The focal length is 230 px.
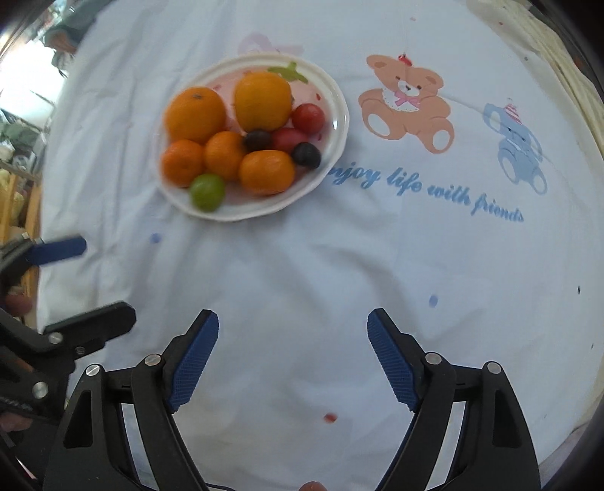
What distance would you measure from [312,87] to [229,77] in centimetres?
9.9

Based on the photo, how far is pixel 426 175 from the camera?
180 millimetres

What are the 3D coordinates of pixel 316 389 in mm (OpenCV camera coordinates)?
(20, 122, 179)

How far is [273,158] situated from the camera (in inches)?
6.56

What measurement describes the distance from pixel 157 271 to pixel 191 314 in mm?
56

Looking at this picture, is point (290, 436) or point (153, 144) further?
point (153, 144)

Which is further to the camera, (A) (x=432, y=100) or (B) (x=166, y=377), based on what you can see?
(A) (x=432, y=100)

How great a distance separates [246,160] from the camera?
0.558ft

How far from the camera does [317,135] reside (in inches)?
7.77

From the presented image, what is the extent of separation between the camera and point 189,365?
0.249 ft

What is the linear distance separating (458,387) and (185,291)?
0.216 meters

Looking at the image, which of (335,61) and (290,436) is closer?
(290,436)

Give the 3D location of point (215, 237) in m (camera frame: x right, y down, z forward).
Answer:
(-0.070, -0.013, 0.204)

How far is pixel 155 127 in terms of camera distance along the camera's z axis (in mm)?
195

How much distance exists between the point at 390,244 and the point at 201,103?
20.8 cm

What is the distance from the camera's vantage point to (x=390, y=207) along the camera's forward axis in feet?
0.602

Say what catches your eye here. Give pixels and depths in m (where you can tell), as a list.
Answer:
- white cloth [378,265]: 0.182 m
- white plate [332,98]: 0.185 m
- blue elephant [518,151]

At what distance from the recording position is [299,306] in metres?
0.189
